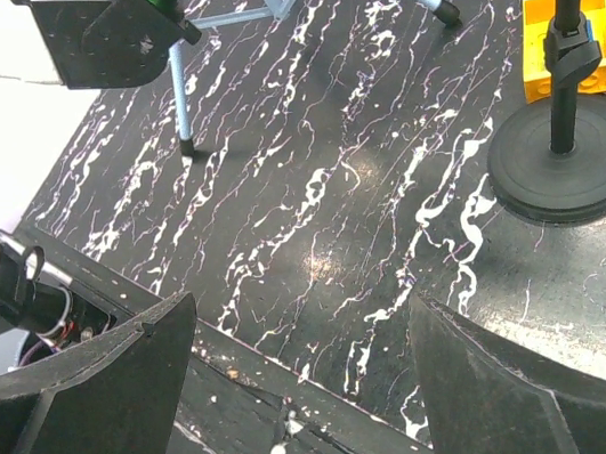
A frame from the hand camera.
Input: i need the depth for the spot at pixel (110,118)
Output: 29.8 in
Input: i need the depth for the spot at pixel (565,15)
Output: 9.6 in
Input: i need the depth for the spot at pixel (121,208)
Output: 25.0 in
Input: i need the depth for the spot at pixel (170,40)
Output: 9.9 in
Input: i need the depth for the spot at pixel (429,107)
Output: 18.0 in
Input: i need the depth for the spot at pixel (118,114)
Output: 29.5 in
